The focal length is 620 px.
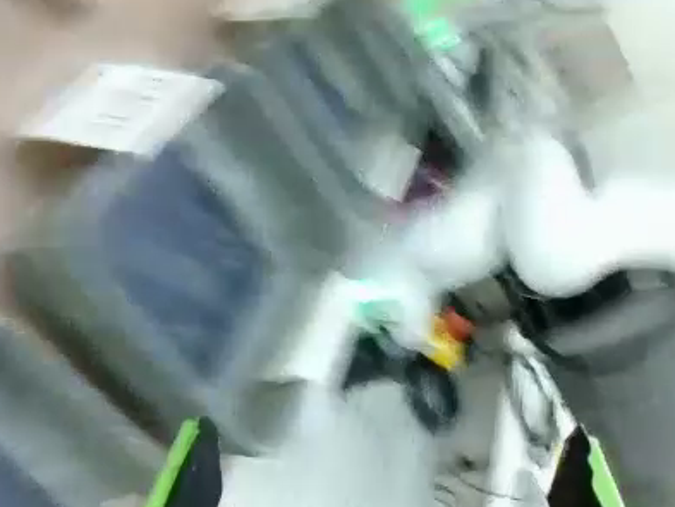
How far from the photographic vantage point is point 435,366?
1085 millimetres

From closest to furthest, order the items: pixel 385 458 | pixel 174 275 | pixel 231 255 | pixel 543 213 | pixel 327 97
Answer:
1. pixel 174 275
2. pixel 231 255
3. pixel 543 213
4. pixel 327 97
5. pixel 385 458

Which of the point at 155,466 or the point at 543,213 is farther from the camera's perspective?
the point at 543,213

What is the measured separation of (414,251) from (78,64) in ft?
1.814

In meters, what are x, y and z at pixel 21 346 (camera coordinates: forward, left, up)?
(0.302, 0.169, -0.048)

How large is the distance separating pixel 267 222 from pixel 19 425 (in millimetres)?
340

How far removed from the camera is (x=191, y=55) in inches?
25.89

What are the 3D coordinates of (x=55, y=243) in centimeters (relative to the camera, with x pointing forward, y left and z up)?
(35.9, 17.4, 0.8)

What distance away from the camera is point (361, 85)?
89.5 cm

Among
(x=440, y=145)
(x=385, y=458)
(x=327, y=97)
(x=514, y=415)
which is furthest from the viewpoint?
(x=440, y=145)

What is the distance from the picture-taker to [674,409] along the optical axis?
274.5 centimetres

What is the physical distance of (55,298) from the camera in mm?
382

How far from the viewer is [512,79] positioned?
2.453 m

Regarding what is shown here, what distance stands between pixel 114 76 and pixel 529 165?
56.8cm

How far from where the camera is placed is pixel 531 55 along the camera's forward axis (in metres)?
2.461

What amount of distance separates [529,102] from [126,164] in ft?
7.753

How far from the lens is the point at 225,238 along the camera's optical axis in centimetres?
59.6

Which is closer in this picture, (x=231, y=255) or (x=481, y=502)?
(x=231, y=255)

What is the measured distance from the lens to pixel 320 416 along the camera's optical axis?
842mm

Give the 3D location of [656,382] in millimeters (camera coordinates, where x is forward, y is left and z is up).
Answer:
(2880, -1649, -648)

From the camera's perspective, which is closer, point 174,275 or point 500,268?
point 174,275

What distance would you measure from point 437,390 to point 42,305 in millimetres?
810
